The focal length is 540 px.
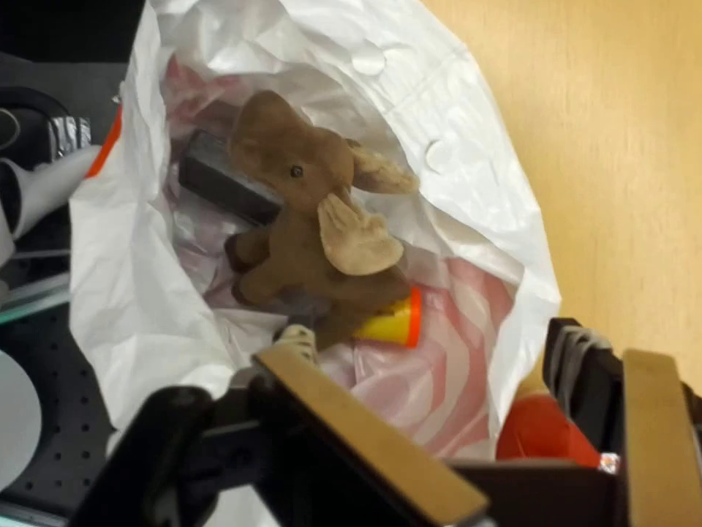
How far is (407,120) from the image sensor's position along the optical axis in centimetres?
32.8

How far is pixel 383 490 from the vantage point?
0.08 metres

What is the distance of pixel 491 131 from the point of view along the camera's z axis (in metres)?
0.34

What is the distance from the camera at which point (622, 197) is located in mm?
481

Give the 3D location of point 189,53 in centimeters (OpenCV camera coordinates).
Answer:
(-10.0, -13.0, 32.9)

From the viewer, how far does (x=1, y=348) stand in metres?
0.48

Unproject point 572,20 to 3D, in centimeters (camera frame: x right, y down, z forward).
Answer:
(19.2, -21.2, 47.6)

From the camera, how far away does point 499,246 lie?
334 millimetres

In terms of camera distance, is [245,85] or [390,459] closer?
[390,459]

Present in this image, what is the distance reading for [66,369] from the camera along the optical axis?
1.590 ft

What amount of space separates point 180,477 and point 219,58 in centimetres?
29.7

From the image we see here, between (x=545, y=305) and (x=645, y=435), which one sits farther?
(x=545, y=305)

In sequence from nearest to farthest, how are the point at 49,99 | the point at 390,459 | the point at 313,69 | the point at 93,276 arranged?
the point at 390,459 < the point at 93,276 < the point at 313,69 < the point at 49,99

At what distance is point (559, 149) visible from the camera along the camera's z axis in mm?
474

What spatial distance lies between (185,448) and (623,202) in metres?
0.48

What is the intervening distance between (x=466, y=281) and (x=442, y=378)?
8.5 centimetres

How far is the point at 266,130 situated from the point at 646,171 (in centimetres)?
35.8

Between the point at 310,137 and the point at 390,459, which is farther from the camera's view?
the point at 310,137

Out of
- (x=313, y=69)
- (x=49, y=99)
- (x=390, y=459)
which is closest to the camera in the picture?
(x=390, y=459)

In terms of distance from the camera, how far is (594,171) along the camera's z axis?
0.48m

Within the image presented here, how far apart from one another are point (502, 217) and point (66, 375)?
407mm

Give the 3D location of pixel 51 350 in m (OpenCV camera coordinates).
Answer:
(-0.275, 0.080, 0.483)

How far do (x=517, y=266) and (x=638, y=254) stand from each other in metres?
0.21
